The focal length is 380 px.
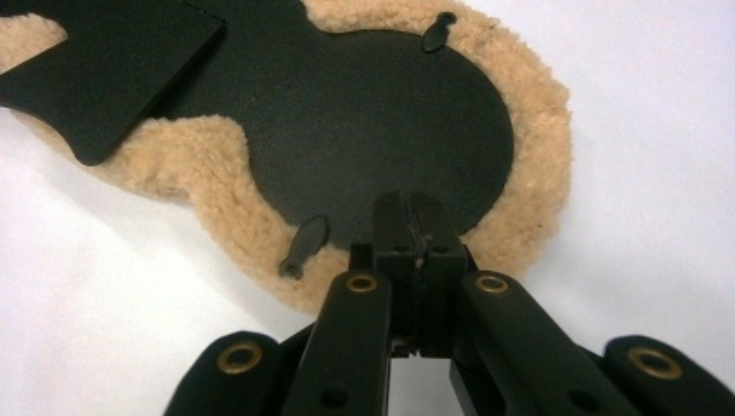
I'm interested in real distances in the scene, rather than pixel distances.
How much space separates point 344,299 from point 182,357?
0.274ft

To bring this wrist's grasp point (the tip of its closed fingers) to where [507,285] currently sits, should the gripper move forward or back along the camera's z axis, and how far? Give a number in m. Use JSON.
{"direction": "back", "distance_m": 0.040}

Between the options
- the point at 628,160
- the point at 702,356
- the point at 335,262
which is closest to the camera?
the point at 335,262

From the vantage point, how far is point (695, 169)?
0.154m

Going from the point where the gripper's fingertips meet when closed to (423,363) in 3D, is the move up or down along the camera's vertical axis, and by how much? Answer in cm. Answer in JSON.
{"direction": "down", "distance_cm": 4.3}

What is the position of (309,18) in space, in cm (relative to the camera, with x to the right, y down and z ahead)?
(-2.2, -7.3, 14.5)

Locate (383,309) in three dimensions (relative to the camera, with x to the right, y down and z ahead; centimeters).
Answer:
(0.3, 1.7, 6.4)

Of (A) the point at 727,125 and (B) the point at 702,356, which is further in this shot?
(A) the point at 727,125

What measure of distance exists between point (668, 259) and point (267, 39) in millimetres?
170

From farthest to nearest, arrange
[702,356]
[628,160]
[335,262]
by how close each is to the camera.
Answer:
1. [628,160]
2. [702,356]
3. [335,262]

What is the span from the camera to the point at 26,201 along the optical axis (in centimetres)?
14.1

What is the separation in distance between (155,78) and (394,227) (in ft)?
0.327

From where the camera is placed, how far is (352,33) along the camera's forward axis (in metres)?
0.143

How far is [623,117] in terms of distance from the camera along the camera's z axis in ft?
0.535

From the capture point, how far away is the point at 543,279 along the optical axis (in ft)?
0.439

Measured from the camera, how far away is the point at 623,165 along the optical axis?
153mm

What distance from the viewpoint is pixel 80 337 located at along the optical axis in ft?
0.402

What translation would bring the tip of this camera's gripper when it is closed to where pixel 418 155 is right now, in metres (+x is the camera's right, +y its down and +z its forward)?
(0.008, -0.023, 0.010)

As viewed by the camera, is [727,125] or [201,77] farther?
[727,125]

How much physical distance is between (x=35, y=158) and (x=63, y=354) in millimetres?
80

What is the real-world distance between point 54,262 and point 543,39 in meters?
0.224

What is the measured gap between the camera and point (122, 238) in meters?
0.136

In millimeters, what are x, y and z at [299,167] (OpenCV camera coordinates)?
(-21, -13, 119)

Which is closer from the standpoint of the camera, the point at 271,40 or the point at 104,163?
the point at 104,163

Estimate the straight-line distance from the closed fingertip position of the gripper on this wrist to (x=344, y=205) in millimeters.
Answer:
17

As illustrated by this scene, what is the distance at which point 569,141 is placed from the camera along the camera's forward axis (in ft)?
0.407

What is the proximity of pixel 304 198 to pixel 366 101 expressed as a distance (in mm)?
42
